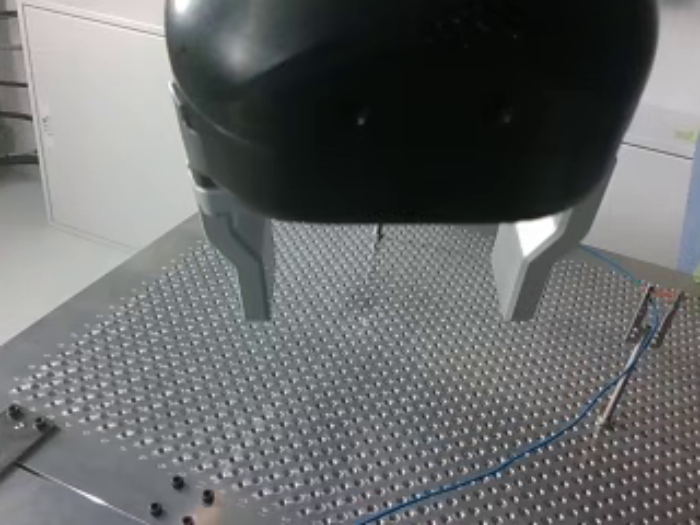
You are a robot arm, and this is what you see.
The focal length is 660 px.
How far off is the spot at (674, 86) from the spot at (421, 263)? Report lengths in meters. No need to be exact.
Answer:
0.78 m
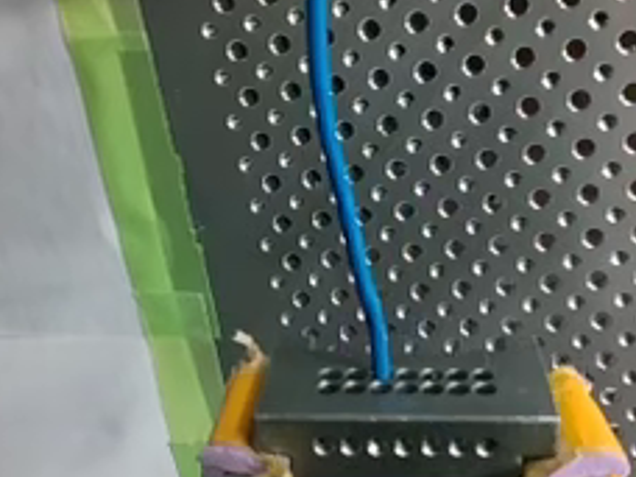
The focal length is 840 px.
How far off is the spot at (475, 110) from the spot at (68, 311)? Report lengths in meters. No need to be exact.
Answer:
0.25 m
